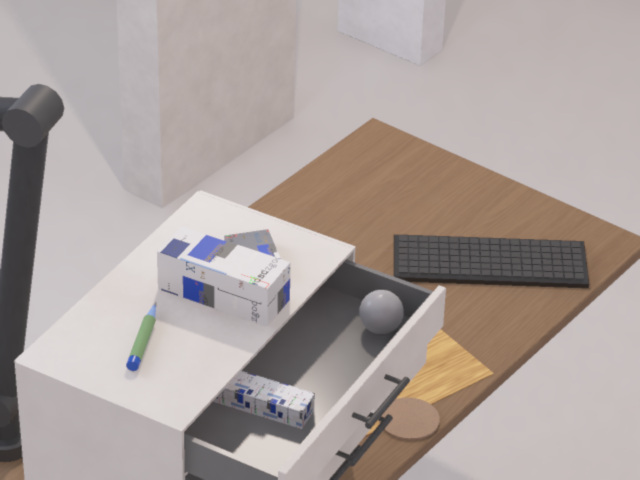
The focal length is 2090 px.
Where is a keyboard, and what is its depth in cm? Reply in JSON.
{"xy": [490, 261], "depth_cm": 385.9}
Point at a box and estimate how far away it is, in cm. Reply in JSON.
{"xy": [224, 276], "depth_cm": 302.4}
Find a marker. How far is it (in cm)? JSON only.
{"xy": [141, 340], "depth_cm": 298.1}
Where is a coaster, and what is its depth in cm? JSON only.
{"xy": [411, 419], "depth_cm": 351.6}
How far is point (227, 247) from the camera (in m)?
3.072
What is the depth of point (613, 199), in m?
5.555
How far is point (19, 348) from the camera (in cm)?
329.2
